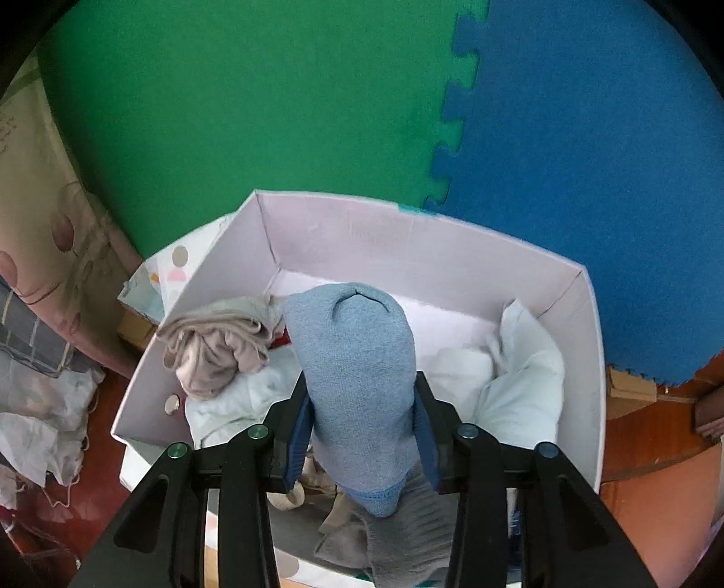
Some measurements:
the rolled light-blue underwear at (x=357, y=362) range from camera - 8.9 cm
the beige garment at (x=216, y=343) vs the white cardboard box at (x=362, y=230) nearer camera - the beige garment
direct distance the rolled light-blue underwear at (x=357, y=362)–the beige garment at (x=216, y=343) - 9.1 cm
which nearer the point at (x=545, y=257) vs the point at (x=359, y=452) - the point at (x=359, y=452)
nearer the camera, the point at (x=249, y=343) or the point at (x=447, y=231) - the point at (x=249, y=343)
the point at (x=349, y=365) camera depth - 8.8 cm
direct distance the white cardboard box at (x=362, y=230)–the point at (x=545, y=257) - 15.6 cm
